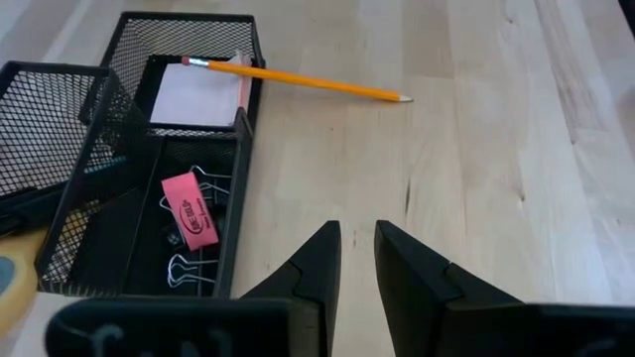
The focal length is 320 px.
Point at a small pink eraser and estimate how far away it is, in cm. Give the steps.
Pixel: (192, 217)
Edge pixels: (176, 177), (204, 245)
Size in pixels = sqrt((204 - 176)**2 + (245 - 177)**2) = 74 px
Actual size ~ 4.7 cm
Distance = focal length * actual size / size in pixels = 320 * 4.7 / 74 = 20.3 cm
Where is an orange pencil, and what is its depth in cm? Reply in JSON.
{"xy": [279, 75], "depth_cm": 25.5}
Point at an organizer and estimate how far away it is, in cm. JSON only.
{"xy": [157, 38], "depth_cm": 26.7}
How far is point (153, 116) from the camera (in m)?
0.26
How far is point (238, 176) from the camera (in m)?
0.21
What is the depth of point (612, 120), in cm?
27.5
